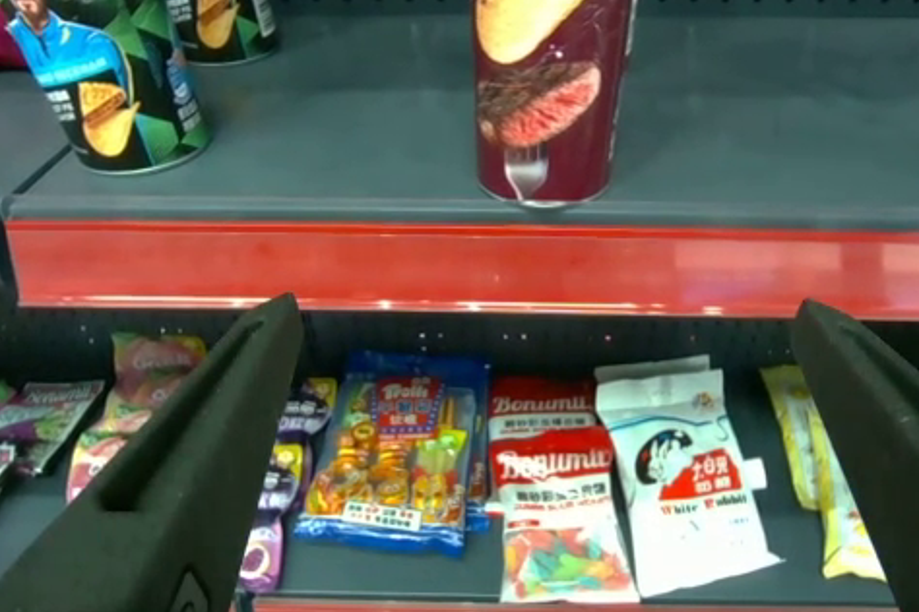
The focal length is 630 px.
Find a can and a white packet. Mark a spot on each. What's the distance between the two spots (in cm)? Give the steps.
Can: at (553, 33), depth ≈ 23.4 cm
White packet: at (700, 539), depth ≈ 59.6 cm
Difference across the image ≈ 34.2 cm
Depth difference = 59.6 - 23.4 = 36.2 cm
Distance = √(difference across the image² + depth difference²) = √(34.2² + 36.2²) = 49.8 cm
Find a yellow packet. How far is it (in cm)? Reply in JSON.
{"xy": [786, 382], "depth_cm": 74.2}
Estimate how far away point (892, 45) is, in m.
0.45
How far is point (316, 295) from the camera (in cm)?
29.0
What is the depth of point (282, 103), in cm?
37.6
